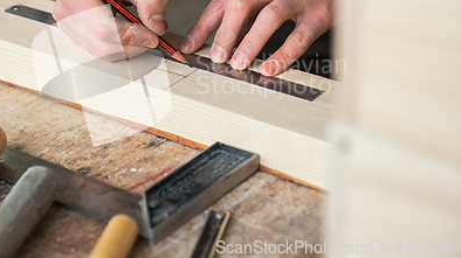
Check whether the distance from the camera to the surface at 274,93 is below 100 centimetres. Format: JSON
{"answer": true}
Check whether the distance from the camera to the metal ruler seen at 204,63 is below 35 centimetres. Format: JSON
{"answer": false}
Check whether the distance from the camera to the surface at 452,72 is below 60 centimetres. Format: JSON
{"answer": true}
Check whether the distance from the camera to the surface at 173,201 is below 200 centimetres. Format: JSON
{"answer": true}
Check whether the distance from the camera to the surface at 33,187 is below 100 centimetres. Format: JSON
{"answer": true}
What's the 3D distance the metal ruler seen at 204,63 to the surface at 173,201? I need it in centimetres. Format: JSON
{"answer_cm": 18}
